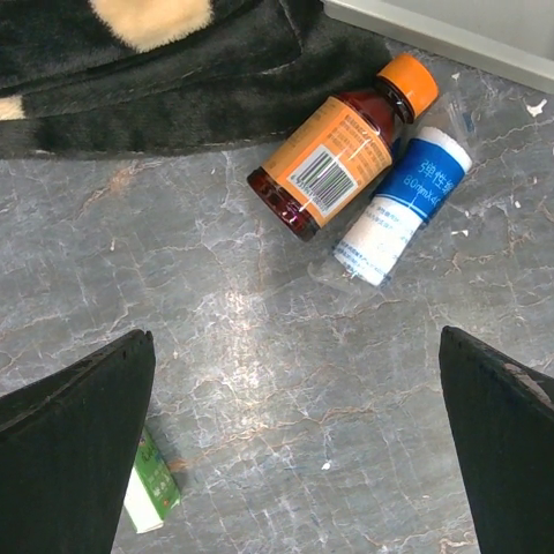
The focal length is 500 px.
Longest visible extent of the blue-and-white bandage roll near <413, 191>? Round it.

8 cm

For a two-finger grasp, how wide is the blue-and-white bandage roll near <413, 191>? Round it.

3 cm

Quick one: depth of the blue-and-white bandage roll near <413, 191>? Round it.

24 cm

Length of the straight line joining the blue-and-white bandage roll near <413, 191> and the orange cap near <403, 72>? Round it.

6 cm

